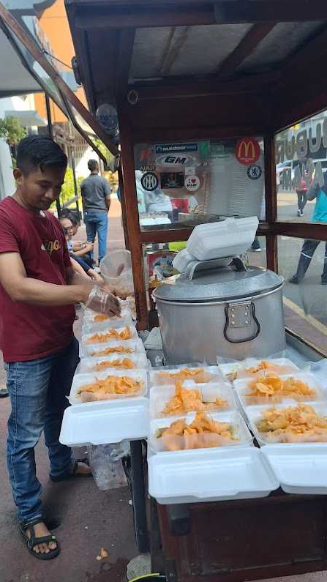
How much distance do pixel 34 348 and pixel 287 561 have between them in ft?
5.15

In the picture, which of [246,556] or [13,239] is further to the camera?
[13,239]

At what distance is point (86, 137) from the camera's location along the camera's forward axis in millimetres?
5577

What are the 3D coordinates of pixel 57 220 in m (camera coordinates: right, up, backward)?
(-0.65, 0.43, -2.70)

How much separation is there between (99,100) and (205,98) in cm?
71

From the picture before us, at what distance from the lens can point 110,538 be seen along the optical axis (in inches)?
102

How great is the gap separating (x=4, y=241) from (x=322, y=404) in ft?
5.11

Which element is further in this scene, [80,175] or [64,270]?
[80,175]

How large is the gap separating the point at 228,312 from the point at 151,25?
1.18 meters

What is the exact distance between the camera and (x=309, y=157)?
2.64m

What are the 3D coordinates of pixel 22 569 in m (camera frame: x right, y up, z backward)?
(-0.79, -1.56, -2.39)

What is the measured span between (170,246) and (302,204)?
97cm

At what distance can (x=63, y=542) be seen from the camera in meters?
2.58

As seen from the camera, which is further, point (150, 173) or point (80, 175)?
point (80, 175)

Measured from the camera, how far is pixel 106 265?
331 centimetres

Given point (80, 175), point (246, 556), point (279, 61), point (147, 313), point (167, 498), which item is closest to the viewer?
point (167, 498)

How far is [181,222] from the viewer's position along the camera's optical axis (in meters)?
3.21

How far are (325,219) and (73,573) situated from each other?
2396 mm

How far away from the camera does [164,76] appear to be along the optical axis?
276cm

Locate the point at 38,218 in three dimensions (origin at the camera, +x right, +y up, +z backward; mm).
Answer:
(-681, 393, -2391)

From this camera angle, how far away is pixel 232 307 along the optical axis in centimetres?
198

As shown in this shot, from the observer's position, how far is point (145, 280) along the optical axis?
3161mm

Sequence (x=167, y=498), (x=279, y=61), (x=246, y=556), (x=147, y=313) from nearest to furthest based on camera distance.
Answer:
(x=167, y=498), (x=246, y=556), (x=279, y=61), (x=147, y=313)
